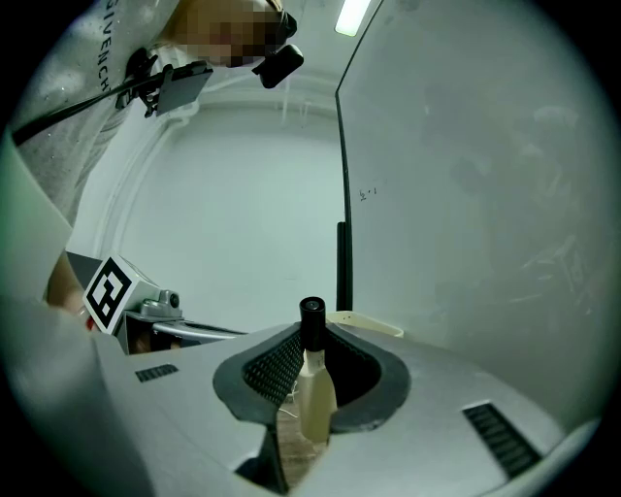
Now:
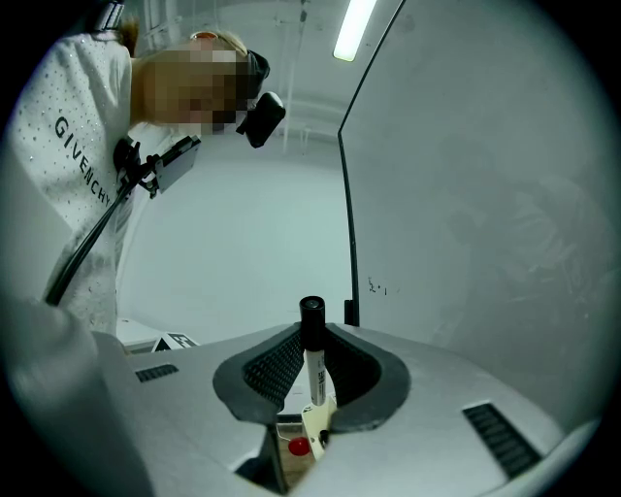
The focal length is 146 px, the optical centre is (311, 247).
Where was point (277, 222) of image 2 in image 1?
[274, 193]
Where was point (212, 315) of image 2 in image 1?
[207, 284]
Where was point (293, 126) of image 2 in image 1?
[293, 100]
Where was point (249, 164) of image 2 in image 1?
[251, 135]
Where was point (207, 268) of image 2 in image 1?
[202, 237]
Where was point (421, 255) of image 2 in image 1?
[403, 144]
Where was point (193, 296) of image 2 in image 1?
[188, 266]
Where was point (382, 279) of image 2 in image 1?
[372, 183]
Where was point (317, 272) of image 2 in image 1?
[313, 242]
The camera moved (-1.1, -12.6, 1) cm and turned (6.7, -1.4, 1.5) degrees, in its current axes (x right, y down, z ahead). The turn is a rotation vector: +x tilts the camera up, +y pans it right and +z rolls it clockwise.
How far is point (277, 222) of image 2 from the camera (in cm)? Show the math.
In image 1: (274, 193)
Lens distortion: small
Without the rotation = (274, 193) rotated by (-6.7, 1.4, -1.5) degrees = (278, 213)
Shift in y = 213 - 222 = -9 px, too small to triangulate
Depth by eye: about 152.7 cm
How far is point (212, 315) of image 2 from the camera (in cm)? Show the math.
In image 1: (207, 284)
Lens distortion: too large to triangulate
Depth by eye: about 113.7 cm
